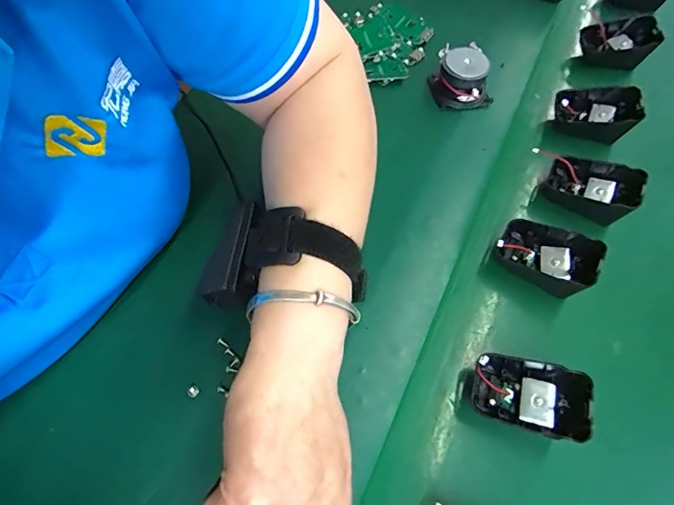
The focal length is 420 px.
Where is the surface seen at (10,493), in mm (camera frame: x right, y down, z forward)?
(-200, 148, 256)

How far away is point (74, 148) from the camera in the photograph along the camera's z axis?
0.699 feet

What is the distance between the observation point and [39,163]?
20.6 cm

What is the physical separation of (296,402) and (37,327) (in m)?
0.162

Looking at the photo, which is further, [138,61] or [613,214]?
[613,214]

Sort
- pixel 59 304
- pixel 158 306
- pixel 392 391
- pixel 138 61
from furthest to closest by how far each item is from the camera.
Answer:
pixel 158 306 → pixel 392 391 → pixel 59 304 → pixel 138 61

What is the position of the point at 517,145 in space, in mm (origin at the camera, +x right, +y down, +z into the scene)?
(171, -101, 404)

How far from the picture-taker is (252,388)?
21.5 centimetres

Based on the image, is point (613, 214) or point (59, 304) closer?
point (59, 304)

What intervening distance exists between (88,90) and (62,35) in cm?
2.6

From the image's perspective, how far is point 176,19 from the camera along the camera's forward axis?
8.13 inches

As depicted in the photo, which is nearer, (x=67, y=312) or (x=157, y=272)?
(x=67, y=312)

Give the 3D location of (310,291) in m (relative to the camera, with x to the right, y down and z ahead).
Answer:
(-0.014, 0.021, 0.230)

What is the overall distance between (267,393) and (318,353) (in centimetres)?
3.4

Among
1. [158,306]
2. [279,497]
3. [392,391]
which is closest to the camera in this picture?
[279,497]

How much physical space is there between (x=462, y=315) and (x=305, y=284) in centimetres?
15.1

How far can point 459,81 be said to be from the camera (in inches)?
15.38

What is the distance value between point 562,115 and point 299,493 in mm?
394

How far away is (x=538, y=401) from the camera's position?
28.1 cm

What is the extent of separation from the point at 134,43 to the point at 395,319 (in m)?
0.235

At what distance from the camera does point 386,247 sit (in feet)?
1.106

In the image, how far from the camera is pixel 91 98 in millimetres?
200

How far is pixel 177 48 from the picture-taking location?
8.66 inches
